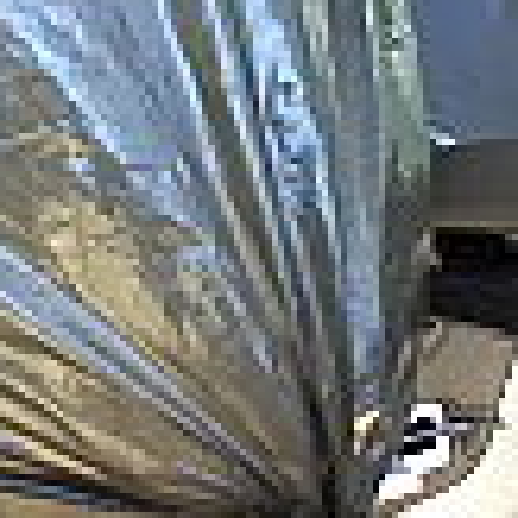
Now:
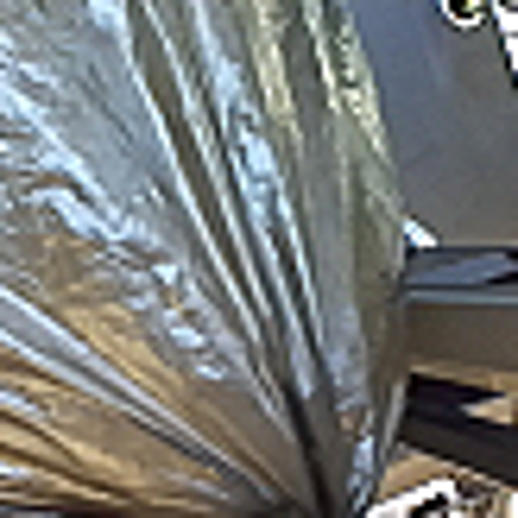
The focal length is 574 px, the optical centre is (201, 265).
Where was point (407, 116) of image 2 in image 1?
[451, 41]
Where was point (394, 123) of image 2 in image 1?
[437, 46]
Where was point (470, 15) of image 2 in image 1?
out of view
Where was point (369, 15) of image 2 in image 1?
out of view
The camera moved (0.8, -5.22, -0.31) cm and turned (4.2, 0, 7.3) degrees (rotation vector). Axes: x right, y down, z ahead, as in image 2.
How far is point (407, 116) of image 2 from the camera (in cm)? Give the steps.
Match in image 1: (451, 41)
Lens distortion: small
With the camera's turn undone = (451, 41) rotated by (-4.2, 0, -7.3) degrees = (417, 59)
Parallax in y = 59 - 116 = -57 px
Pixels from centre = 59 - 265 = -206 px
Depth = (focal length * move down - pixels from centre * move ahead) / parallax = (574 * (-5.22) - (-206) * (-0.31)) / (-57) = (-2996.28 - 63.86) / (-57) = -3060.14 / (-57) = 53.7 cm
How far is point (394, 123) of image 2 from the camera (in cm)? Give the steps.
Match in image 1: (437, 46)
Lens distortion: small
With the camera's turn undone = (437, 46) rotated by (-4.2, 0, -7.3) degrees = (404, 66)
Parallax in y = 66 - 123 = -57 px
Pixels from centre = 66 - 265 = -199 px
Depth = (focal length * move down - pixels from centre * move ahead) / parallax = (574 * (-5.22) - (-199) * (-0.31)) / (-57) = (-2996.28 - 61.69) / (-57) = -3057.97 / (-57) = 53.6 cm
